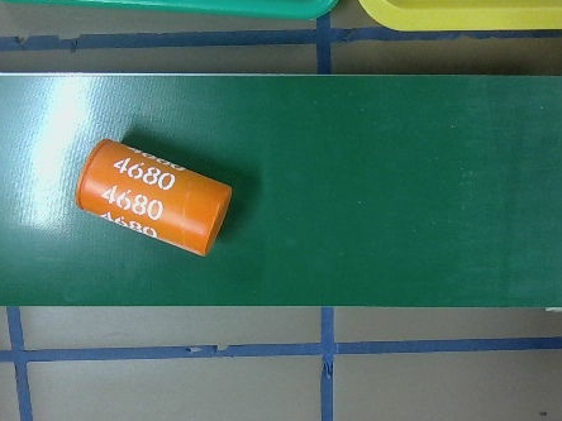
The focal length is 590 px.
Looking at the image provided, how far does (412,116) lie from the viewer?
1.188ft

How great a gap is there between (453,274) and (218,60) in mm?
225

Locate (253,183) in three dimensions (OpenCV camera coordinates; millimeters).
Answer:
(-17, -17, 376)

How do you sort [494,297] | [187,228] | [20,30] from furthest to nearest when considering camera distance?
[20,30] → [494,297] → [187,228]

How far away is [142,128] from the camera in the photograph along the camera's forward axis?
1.234 ft

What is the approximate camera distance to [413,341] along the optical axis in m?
0.458

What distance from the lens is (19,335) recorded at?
47.6 cm

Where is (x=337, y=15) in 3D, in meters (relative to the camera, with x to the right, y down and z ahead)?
(0.040, -0.139, 0.422)

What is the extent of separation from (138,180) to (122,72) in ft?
0.400

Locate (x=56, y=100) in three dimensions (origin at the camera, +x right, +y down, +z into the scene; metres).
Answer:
(-0.138, -0.068, 0.376)

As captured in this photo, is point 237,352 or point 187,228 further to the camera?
point 237,352

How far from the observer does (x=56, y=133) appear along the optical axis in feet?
1.244

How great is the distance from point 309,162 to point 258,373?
19.3cm

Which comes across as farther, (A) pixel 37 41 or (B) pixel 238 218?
(A) pixel 37 41

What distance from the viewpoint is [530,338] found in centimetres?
45.3

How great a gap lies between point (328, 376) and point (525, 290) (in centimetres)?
17.4

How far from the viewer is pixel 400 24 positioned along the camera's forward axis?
391mm

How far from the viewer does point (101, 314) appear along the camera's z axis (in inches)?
18.49

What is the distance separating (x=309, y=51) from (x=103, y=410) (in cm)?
32.8

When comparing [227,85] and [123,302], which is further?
[123,302]

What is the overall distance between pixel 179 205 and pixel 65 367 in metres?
0.214

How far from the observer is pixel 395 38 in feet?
1.385

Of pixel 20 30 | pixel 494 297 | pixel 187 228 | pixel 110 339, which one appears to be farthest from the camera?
pixel 110 339
